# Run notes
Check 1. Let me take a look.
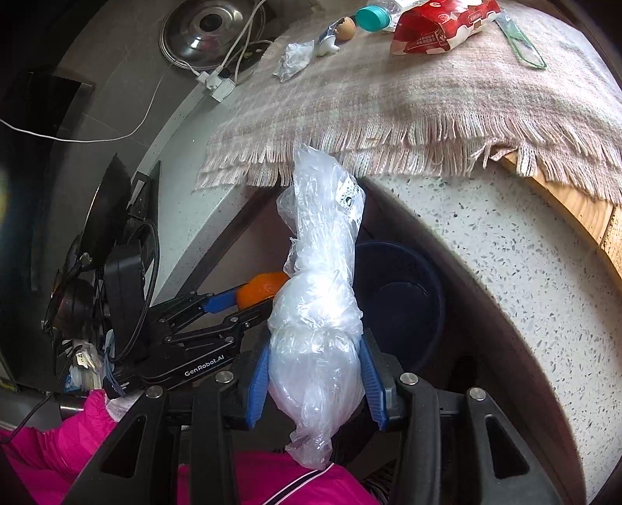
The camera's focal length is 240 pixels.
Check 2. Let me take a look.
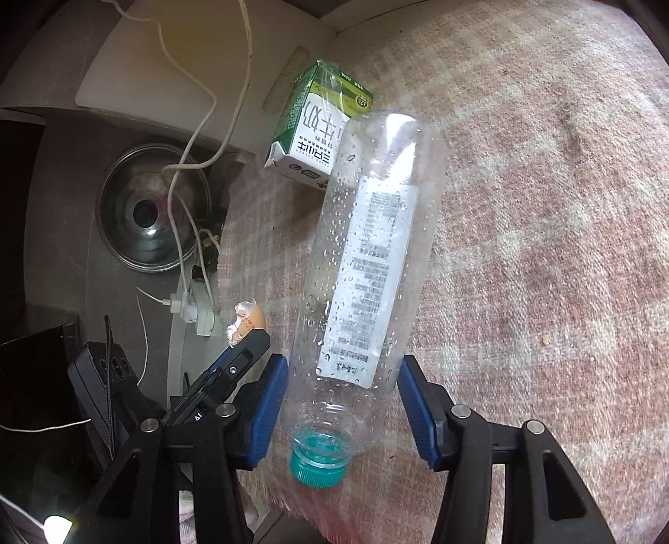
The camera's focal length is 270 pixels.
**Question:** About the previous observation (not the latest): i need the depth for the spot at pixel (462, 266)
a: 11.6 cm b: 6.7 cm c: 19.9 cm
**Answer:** a

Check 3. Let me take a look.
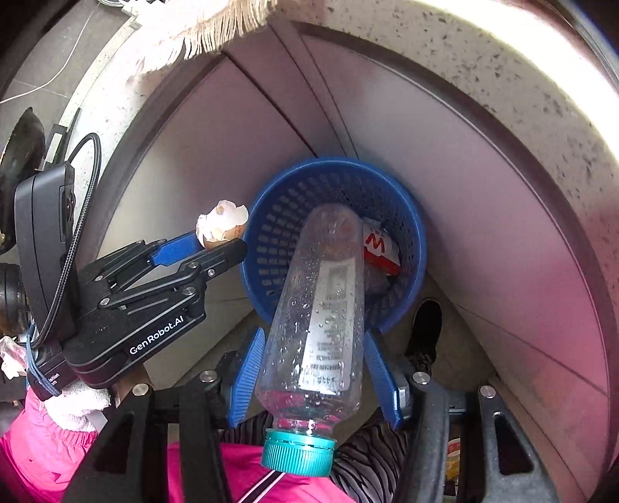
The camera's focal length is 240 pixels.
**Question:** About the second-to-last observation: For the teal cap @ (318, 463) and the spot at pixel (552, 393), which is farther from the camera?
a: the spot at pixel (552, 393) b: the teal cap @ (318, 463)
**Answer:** b

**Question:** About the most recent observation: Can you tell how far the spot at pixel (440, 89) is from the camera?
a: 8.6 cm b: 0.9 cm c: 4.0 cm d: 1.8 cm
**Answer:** a

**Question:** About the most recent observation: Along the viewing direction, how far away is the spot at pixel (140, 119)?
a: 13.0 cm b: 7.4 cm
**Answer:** a

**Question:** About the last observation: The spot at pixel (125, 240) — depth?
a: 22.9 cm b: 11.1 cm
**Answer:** a

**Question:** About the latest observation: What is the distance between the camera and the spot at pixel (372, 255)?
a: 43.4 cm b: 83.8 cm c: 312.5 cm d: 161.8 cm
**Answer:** a

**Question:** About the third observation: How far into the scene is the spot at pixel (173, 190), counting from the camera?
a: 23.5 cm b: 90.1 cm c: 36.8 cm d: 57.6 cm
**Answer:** a

